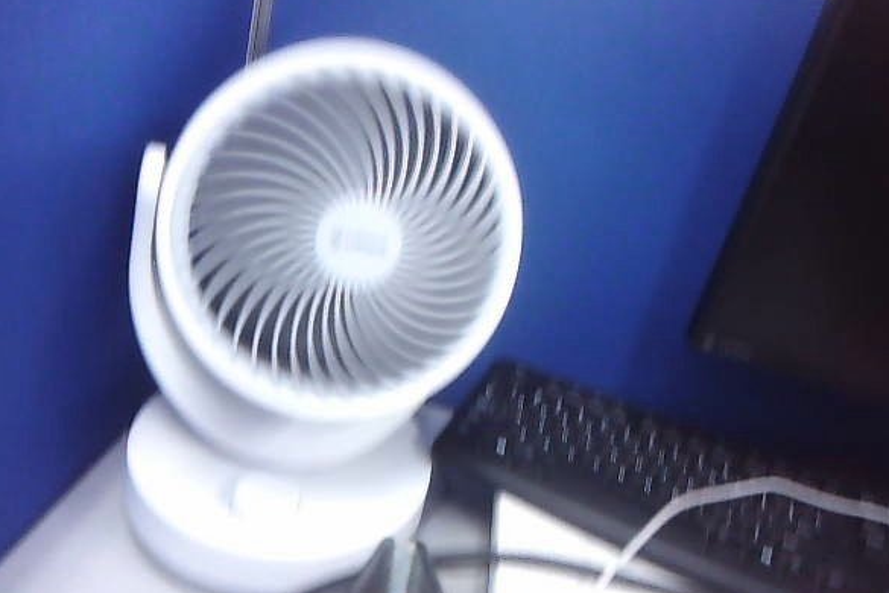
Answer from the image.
The white fan at pixel [329, 288] on the left side of the tool? (Y/N)
Answer:
Y
How far must the end effector move forward until its tips are level with the white fan at pixel [329, 288]?
Answer:
About 28.7 cm
